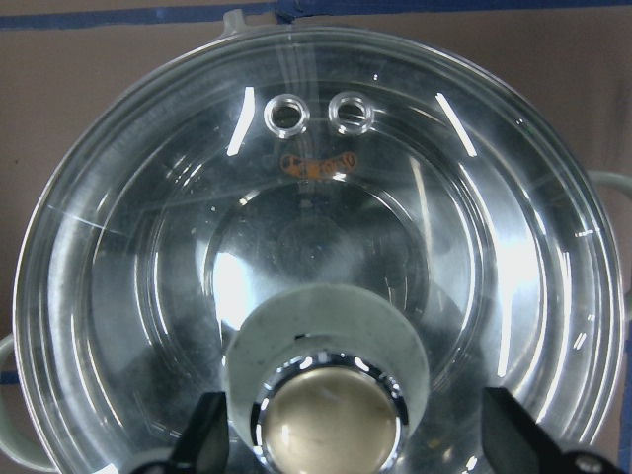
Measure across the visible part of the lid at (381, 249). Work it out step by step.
Real size ≈ 23.1 cm
Edge pixels: (23, 250), (613, 249)
Size in the image = √((613 − 23)² + (250 − 249)²) = 590 px
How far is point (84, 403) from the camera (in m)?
0.196
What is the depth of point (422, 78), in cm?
17.8
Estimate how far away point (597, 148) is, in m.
0.307
